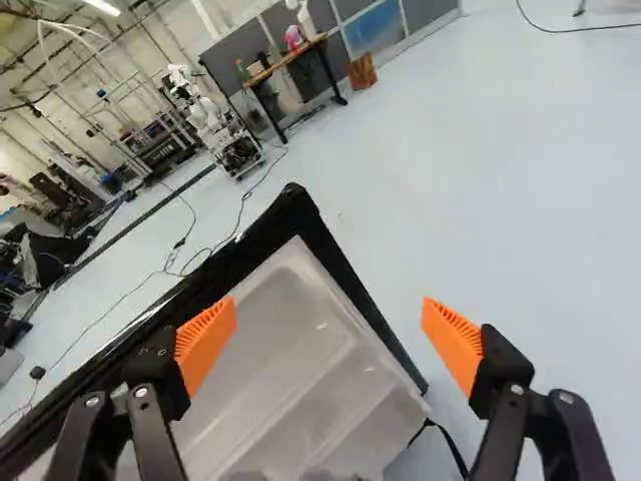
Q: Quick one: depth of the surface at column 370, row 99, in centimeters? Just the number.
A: 281.1
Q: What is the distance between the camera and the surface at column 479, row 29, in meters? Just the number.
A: 2.837
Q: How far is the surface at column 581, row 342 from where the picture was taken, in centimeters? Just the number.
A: 69.3
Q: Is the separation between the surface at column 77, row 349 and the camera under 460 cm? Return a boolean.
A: True
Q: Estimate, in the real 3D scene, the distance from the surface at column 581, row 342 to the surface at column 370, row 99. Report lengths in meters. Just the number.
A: 2.978
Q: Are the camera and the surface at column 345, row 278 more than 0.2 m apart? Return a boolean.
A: True
